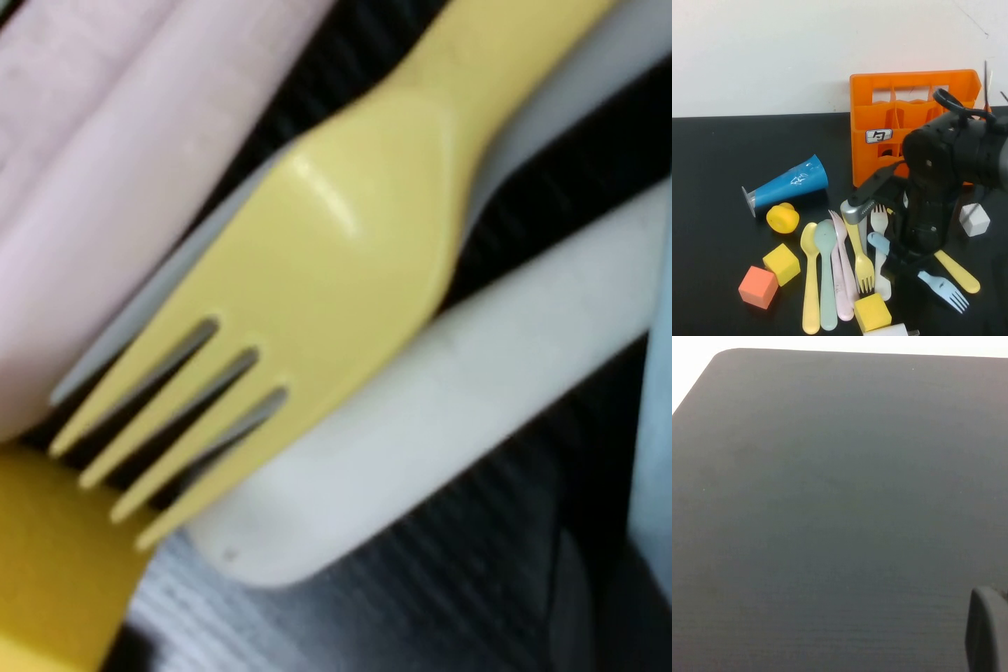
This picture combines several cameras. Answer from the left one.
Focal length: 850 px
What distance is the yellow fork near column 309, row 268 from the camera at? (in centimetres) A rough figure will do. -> 9 centimetres
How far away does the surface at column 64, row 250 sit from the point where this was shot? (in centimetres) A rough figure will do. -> 10 centimetres
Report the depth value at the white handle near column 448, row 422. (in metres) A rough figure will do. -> 0.11 metres
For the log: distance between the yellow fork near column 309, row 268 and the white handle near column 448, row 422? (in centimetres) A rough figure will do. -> 3 centimetres
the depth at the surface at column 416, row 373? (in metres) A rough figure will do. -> 0.11 metres
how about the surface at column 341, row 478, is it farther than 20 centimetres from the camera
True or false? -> False
